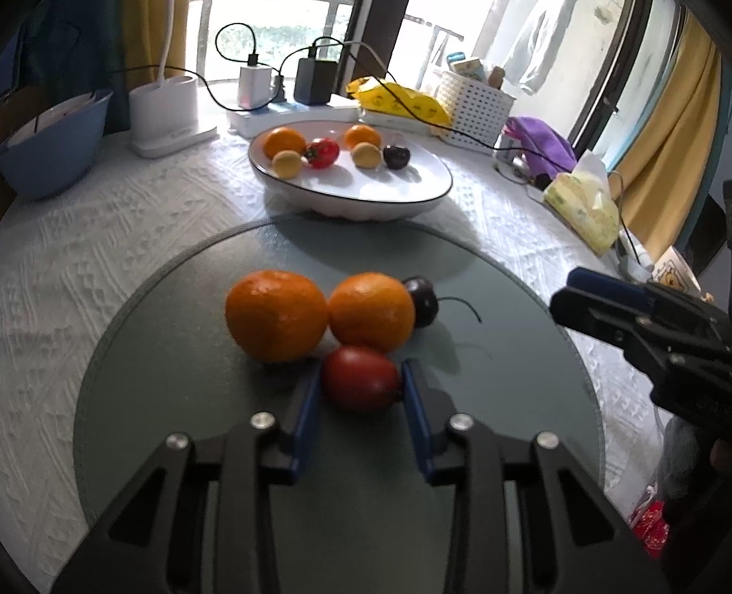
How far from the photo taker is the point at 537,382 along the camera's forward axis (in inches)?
6.01

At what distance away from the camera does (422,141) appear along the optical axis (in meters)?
0.369

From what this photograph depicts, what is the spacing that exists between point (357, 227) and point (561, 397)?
0.606ft

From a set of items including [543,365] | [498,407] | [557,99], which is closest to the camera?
[498,407]

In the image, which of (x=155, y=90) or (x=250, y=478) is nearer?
(x=250, y=478)

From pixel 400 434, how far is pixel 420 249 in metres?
0.131

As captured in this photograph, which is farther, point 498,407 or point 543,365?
point 543,365

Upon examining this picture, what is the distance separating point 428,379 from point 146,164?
31.6 centimetres

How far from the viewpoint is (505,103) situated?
1.084 feet

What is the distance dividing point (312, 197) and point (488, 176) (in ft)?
0.918

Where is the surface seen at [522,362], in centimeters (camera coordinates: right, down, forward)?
(9.8, 4.1, 15.9)

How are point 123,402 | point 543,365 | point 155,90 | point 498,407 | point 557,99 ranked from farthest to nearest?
point 557,99, point 155,90, point 543,365, point 498,407, point 123,402

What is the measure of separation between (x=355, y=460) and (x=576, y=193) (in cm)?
39.4

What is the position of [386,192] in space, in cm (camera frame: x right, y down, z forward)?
(1.7, -8.9, 23.3)

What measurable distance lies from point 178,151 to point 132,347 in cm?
23.3

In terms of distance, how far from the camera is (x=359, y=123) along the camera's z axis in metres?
0.369

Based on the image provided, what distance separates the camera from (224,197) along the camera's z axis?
19.9cm

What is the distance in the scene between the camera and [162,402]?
0.326ft

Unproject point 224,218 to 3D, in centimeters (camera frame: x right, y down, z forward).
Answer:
(-10.1, -5.6, 18.5)

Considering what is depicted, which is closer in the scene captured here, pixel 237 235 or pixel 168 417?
pixel 168 417

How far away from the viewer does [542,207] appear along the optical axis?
329mm

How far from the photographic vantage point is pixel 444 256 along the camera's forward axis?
206 millimetres

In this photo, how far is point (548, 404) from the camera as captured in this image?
143mm
